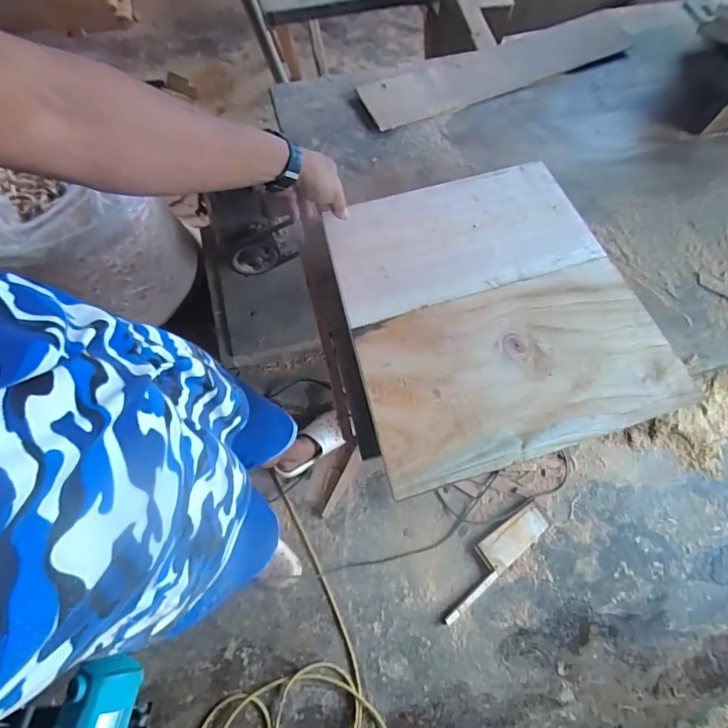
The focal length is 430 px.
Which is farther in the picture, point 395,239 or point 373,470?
point 373,470

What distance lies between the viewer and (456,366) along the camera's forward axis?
0.598 meters

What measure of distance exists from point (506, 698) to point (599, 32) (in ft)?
5.226

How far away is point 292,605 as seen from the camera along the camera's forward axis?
1218 mm

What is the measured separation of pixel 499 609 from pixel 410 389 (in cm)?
98.4

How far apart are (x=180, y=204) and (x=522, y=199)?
4.830 feet

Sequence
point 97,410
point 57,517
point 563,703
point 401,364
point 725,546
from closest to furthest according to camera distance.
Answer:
point 57,517 < point 97,410 < point 401,364 < point 563,703 < point 725,546

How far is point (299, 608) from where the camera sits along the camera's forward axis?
3.993ft

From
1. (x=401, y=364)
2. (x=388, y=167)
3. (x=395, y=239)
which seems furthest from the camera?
(x=388, y=167)

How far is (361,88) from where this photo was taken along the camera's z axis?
0.788 m

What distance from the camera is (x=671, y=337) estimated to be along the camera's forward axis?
0.653m

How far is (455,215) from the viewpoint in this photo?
0.682 m

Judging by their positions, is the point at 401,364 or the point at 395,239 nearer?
the point at 401,364

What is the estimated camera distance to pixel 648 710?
1160 millimetres

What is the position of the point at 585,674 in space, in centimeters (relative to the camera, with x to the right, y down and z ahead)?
(61.2, 85.6, 119.2)

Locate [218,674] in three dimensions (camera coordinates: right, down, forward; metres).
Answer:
(-0.388, 0.830, 1.156)

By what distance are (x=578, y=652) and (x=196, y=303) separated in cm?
151.5

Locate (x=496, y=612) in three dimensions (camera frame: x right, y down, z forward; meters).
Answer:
(0.379, 0.709, 1.233)

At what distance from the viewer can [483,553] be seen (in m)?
1.260

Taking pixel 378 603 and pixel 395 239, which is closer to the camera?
pixel 395 239

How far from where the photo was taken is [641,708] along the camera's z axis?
1163 mm

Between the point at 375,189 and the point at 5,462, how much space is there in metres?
0.629

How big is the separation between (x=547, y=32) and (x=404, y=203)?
53.0 centimetres
